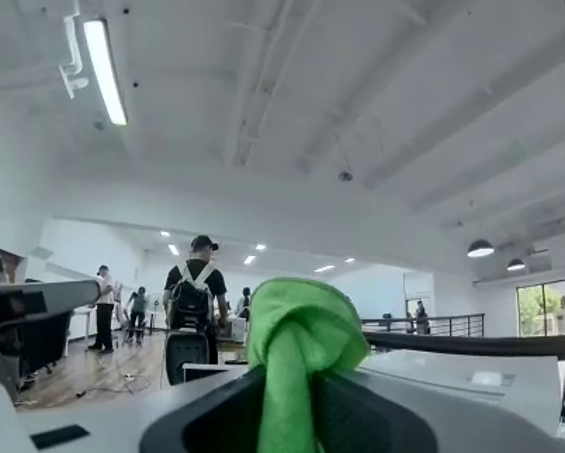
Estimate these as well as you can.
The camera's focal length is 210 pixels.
[INFO] range to the surface at (447, 244): 4.64 m.
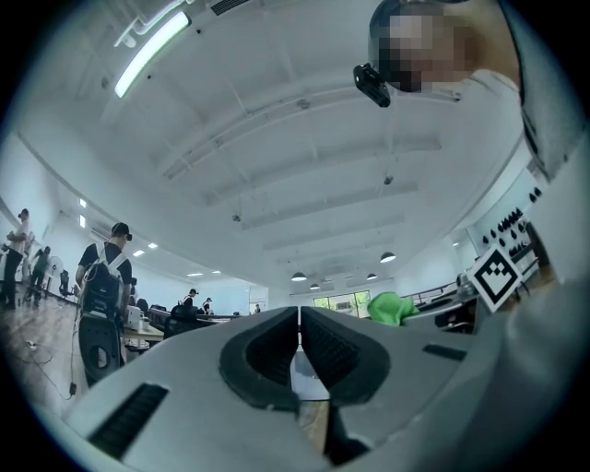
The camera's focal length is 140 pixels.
[INFO] range to the surface at (403, 250): 5.05 m.
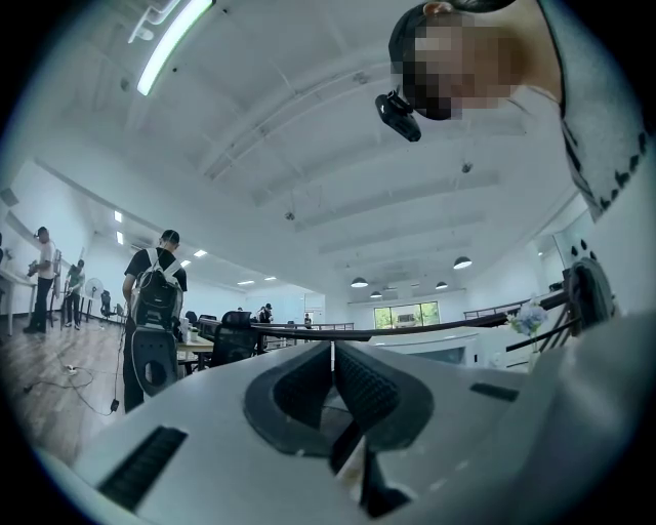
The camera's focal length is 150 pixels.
[INFO] range to the surface at (346, 320): 5.68 m.
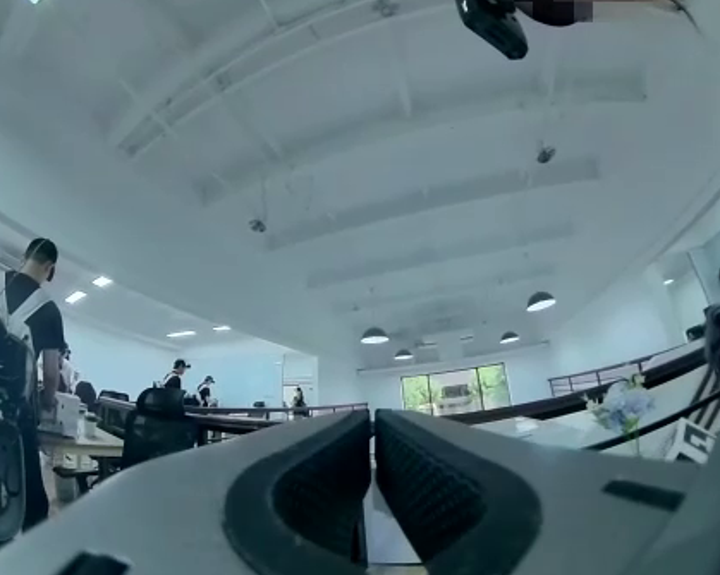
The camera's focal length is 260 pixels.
[INFO] range to the surface at (181, 268): 2.93 m.
